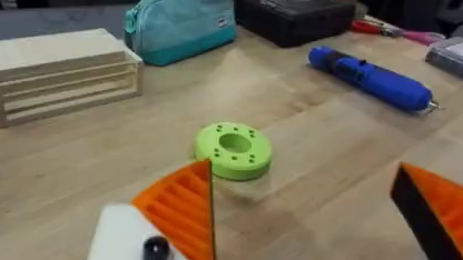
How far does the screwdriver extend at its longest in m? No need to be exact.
0.22

